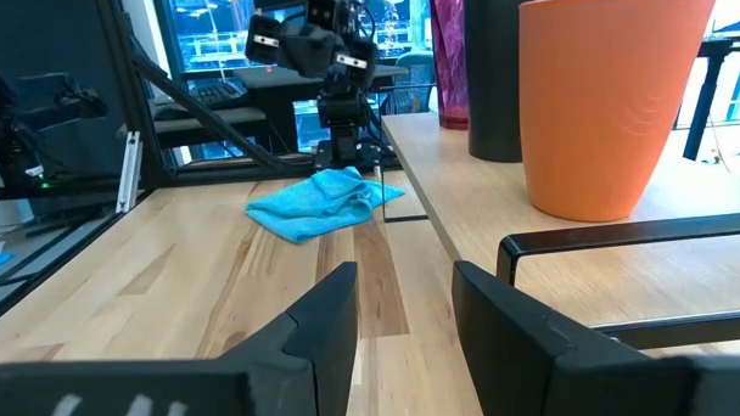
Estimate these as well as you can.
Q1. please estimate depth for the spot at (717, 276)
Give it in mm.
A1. 152 millimeters

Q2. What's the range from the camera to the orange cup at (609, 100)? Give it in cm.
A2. 17 centimeters

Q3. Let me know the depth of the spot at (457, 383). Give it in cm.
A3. 30 centimeters

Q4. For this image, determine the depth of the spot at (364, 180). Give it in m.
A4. 0.67 meters

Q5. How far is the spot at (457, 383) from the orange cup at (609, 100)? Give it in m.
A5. 0.23 meters

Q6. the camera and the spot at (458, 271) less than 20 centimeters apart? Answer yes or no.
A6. yes

